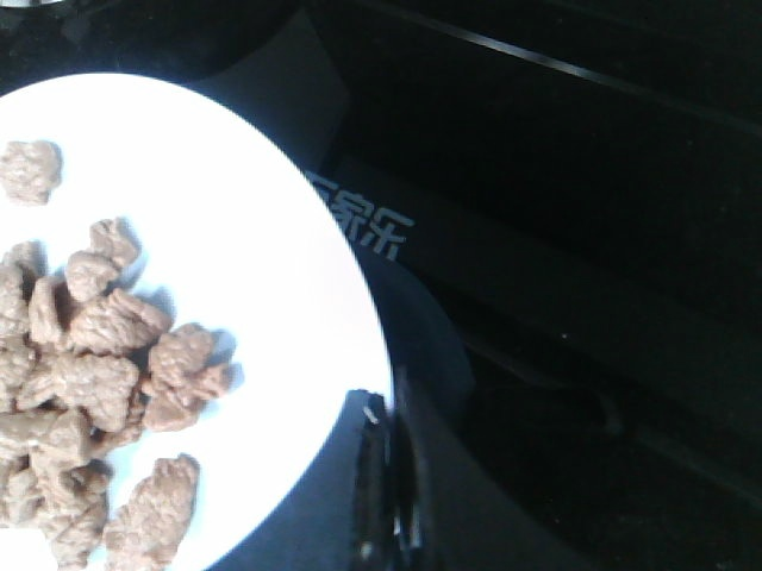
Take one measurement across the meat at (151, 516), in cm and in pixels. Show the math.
Real span ~ 1.7 cm
Endpoints: (129, 499), (181, 539)
Span in pixels = sqrt((181 - 129)**2 + (539 - 499)**2) = 66 px
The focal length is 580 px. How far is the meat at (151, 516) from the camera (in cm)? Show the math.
Distance from the camera = focal length * real span / span in pixels = 580 * 1.7 / 66 = 14.9 cm
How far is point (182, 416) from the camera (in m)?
0.140
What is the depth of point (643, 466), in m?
0.155
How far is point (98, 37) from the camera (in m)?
0.250
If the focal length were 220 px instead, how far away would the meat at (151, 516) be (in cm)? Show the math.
Distance from the camera = focal length * real span / span in pixels = 220 * 1.7 / 66 = 5.7 cm
